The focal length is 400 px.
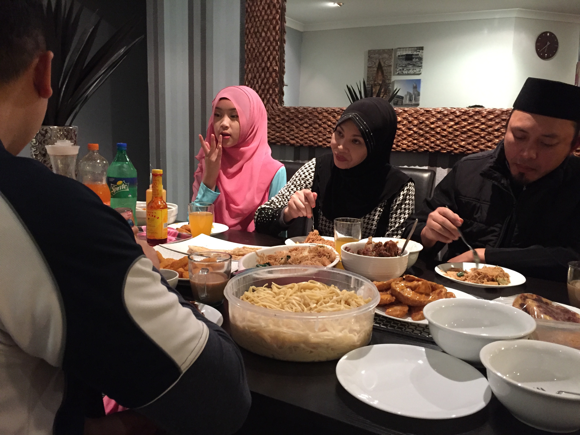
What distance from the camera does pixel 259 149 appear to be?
263cm

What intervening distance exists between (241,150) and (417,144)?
1.12 meters

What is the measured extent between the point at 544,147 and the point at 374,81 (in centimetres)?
138

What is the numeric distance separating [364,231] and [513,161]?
0.70 m

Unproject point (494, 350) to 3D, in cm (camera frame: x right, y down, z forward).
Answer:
(34, 22, 67)

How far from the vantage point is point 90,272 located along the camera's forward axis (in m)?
0.47

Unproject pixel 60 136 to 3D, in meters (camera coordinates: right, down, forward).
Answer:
(-0.94, -0.33, 1.63)

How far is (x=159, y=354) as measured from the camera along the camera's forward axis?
0.52m

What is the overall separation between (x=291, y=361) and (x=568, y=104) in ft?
4.73

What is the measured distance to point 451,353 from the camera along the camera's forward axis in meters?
0.74

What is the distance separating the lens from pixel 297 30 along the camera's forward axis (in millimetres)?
2887

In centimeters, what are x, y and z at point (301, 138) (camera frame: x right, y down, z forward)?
(9, -57, 290)

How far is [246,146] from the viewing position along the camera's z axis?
2.63 m

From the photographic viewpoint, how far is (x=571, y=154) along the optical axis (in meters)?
1.70

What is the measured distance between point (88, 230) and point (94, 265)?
0.04 metres

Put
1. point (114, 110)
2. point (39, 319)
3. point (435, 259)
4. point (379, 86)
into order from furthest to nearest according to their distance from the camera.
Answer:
point (114, 110) → point (379, 86) → point (435, 259) → point (39, 319)

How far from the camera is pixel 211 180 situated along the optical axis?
7.92 ft

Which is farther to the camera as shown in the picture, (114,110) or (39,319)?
(114,110)

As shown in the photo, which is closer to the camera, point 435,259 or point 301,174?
point 435,259

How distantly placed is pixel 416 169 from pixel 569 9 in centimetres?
125

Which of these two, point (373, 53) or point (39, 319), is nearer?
point (39, 319)

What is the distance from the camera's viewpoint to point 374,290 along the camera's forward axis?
86cm

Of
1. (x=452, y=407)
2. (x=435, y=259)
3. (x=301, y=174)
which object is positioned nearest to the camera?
(x=452, y=407)
